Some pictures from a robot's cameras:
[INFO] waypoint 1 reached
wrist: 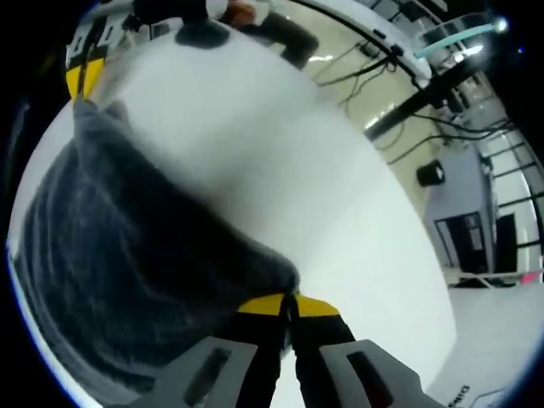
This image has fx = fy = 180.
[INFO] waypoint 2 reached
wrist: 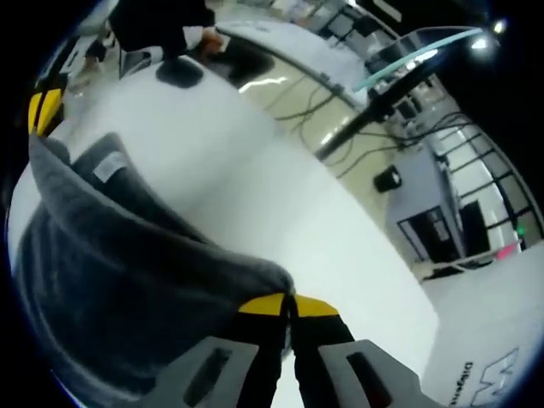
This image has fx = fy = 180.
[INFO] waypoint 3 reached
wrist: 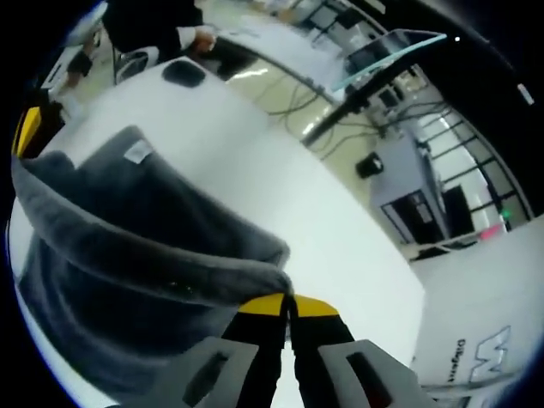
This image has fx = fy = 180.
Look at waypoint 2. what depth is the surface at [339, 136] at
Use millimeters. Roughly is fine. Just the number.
437

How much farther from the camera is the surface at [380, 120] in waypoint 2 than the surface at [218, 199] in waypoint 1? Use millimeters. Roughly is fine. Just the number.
191

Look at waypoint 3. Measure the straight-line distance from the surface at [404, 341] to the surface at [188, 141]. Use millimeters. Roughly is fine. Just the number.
786

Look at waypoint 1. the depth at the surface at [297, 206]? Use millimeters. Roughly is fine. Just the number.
169

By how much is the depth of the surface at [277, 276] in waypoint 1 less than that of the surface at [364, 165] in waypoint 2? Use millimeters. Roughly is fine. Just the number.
1754

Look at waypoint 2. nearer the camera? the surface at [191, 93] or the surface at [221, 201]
surface at [221, 201]

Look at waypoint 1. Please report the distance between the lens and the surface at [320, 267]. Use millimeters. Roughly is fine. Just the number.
162

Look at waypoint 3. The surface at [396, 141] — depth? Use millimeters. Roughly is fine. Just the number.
2007

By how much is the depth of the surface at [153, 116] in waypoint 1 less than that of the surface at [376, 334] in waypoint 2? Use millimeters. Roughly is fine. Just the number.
83

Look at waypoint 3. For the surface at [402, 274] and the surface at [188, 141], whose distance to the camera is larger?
surface at [402, 274]

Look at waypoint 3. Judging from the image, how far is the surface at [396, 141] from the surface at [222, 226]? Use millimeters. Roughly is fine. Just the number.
2667

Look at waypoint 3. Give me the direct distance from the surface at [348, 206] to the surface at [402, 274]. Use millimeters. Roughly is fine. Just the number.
322

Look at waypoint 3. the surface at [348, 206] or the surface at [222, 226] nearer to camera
surface at [222, 226]

